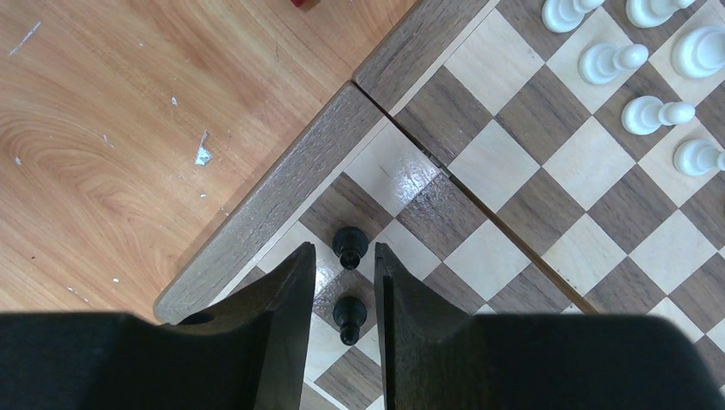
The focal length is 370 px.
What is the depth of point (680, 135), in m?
0.156
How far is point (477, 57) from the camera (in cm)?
14.8
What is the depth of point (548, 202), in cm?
16.2
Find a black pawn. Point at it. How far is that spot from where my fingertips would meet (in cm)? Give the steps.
Where the fingertips would meet: pixel (344, 251), depth ≈ 14.9 cm
Black pawn: pixel (350, 311), depth ≈ 16.6 cm
Ahead = object depth − fingertip depth = 16.6 − 14.9 = 1.7 cm
Right of the fingertips ≈ 0.2 cm
Down from the fingertips ≈ 3.0 cm
Straight-line distance = √(ahead² + right² + down²) = √(1.7² + 0.2² + 3.0²) = 3.5 cm
